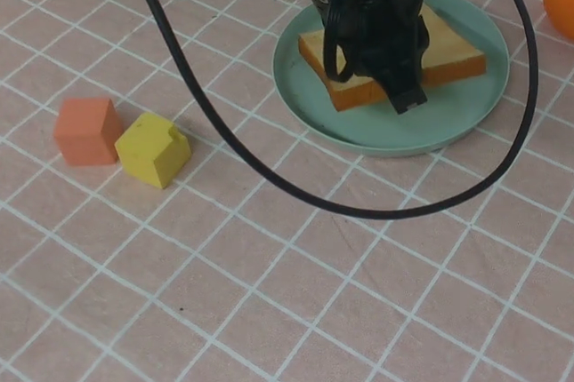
Hey, how wide's the orange block @ <87, 126>? I need it in inches. Round it.
2 inches
